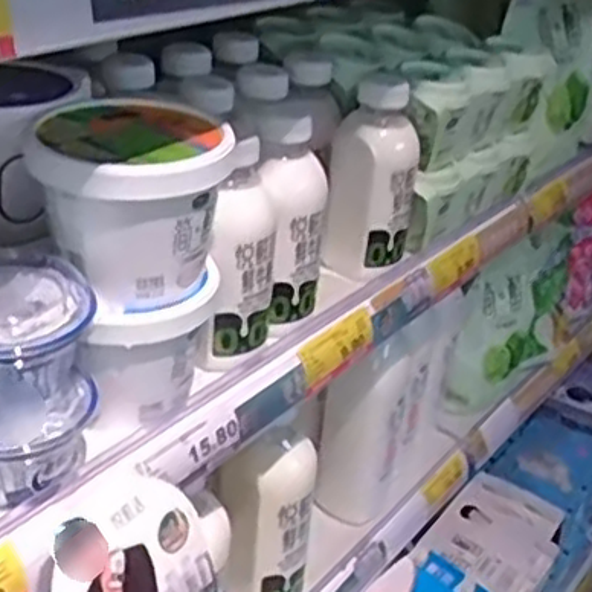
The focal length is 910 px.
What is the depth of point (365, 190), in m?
0.705
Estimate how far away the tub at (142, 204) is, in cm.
53.9
